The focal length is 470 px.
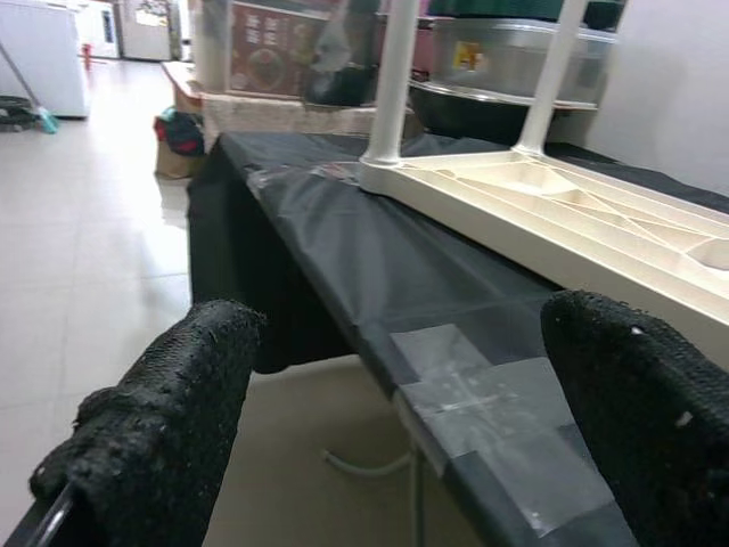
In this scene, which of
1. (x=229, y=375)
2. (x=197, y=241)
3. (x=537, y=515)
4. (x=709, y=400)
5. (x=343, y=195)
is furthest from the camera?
(x=197, y=241)

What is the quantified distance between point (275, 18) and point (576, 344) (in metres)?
1.191

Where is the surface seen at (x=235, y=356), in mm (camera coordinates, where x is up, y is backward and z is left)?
(-15, -86, 25)

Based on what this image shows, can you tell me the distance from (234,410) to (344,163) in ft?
2.032

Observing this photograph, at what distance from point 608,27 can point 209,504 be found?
1.257 metres

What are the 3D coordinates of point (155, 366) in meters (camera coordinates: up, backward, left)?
(-0.014, -0.070, 0.032)

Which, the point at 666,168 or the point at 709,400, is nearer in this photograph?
the point at 709,400

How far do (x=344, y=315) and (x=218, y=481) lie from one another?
0.283m

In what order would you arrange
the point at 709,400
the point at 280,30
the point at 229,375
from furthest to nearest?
the point at 280,30
the point at 229,375
the point at 709,400

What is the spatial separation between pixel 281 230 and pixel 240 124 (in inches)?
28.56

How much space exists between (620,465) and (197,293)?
3.004 ft

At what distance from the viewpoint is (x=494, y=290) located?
42.2cm

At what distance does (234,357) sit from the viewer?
3.37 inches

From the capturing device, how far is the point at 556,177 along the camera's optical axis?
694mm

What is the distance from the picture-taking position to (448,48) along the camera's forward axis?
43.11 inches

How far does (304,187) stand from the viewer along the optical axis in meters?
0.594

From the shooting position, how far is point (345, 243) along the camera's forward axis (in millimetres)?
466

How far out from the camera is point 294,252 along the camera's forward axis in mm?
463

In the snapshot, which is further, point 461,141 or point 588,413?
point 461,141

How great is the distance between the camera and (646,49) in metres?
0.984

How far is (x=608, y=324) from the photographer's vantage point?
0.080 metres

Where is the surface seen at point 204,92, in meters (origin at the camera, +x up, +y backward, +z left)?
(0.429, -1.097, 0.394)

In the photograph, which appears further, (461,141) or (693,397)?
(461,141)
